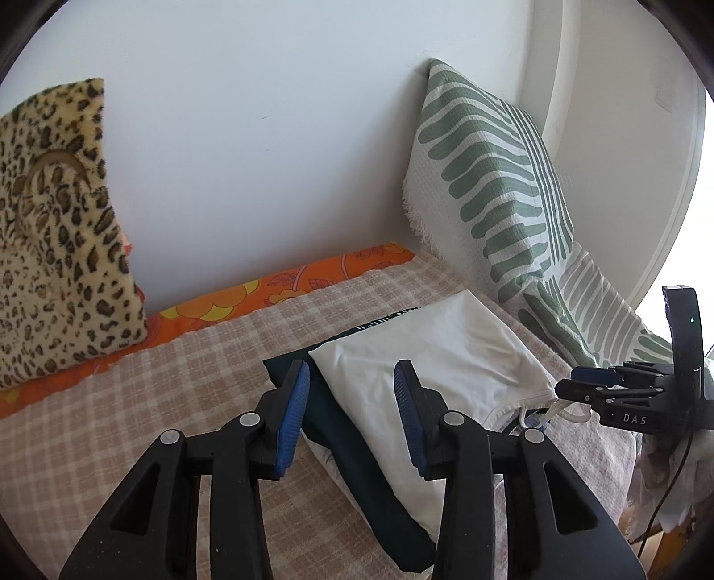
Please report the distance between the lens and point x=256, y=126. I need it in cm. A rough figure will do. about 33 cm
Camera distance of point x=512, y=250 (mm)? about 428 mm
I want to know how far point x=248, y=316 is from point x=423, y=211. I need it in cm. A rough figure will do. about 38 cm
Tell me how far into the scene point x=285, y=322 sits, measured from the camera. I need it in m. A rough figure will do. about 0.34 m
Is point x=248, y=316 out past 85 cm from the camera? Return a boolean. false
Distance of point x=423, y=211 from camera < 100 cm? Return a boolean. true
